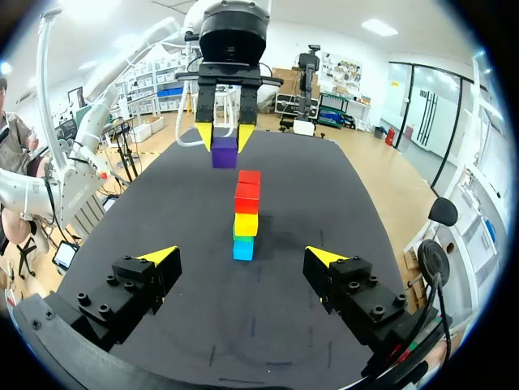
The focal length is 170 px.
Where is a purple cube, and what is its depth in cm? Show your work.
Pixel: (224, 149)
Edges: (224, 137), (224, 168)
Size in the image = 168 − 137 = 31 px
Actual size ≈ 3.9 cm
Depth = focal length × actual size ÷ size in the image = 170 × 3.9 ÷ 31 = 21.4 cm
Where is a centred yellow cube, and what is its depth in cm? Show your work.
Pixel: (246, 223)
Edges: (234, 224), (257, 225)
Size in the image = √((257 − 234)² + (225 − 224)²) = 23 px
Actual size ≈ 3.0 cm
Depth = focal length × actual size ÷ size in the image = 170 × 3.0 ÷ 23 = 22.2 cm
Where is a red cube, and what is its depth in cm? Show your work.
Pixel: (247, 192)
Edges: (246, 213), (248, 183)
Size in the image = √((248 − 246)² + (213 − 183)²) = 30 px
Actual size ≈ 3.9 cm
Depth = focal length × actual size ÷ size in the image = 170 × 3.9 ÷ 30 = 22.1 cm
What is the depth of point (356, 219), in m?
0.337
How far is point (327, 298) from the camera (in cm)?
6.6
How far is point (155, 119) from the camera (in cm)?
281.0
